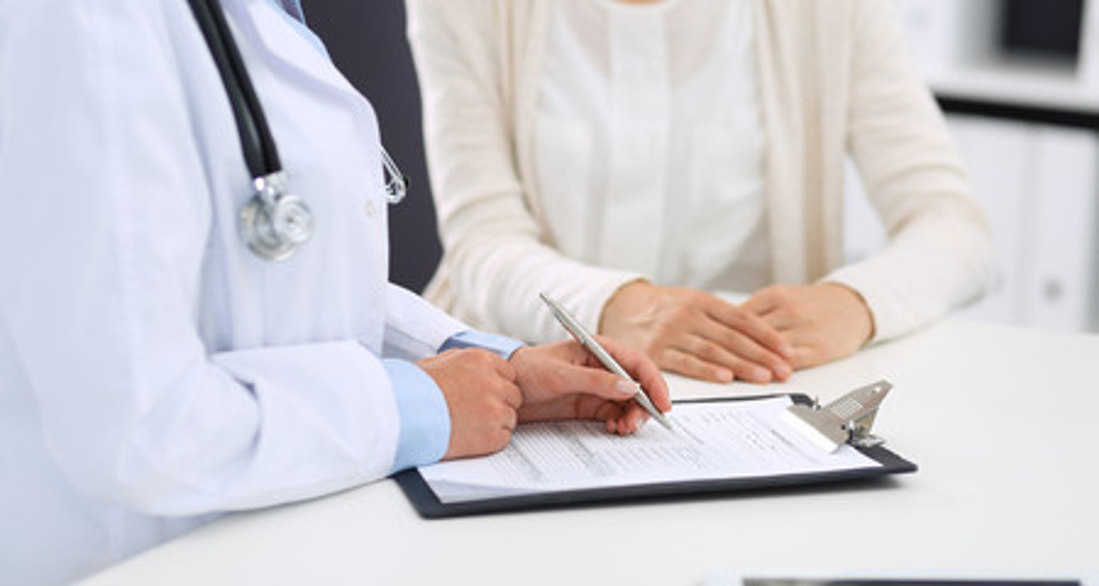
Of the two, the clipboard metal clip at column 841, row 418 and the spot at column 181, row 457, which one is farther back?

The clipboard metal clip at column 841, row 418.

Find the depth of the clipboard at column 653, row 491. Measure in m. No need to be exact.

Approximately 1.2 m.

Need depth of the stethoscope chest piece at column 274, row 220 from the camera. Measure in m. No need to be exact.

Approximately 1.2 m.

